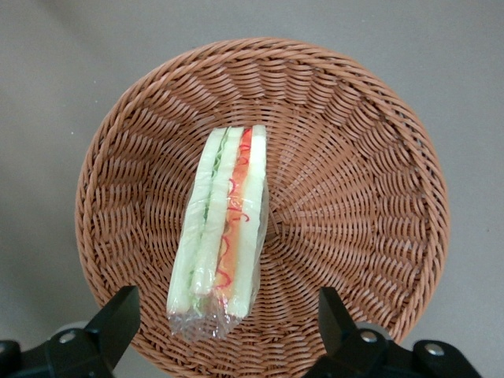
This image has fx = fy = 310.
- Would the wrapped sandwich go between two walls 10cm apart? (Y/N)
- Y
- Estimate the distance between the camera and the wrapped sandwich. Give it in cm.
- Approx. 17.5cm
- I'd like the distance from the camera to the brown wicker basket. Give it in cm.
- Approx. 27.2cm
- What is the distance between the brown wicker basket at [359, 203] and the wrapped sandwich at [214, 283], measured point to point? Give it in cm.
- Approx. 15.7cm
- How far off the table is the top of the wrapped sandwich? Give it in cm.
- Approx. 13.2cm
